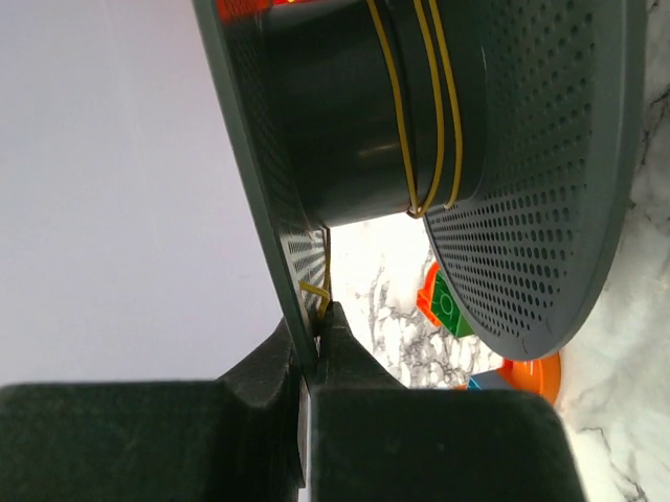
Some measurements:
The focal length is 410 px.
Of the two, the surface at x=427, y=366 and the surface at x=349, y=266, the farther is the surface at x=349, y=266.
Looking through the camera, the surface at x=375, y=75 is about 130 mm away.
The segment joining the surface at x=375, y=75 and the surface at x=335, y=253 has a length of 455 mm.
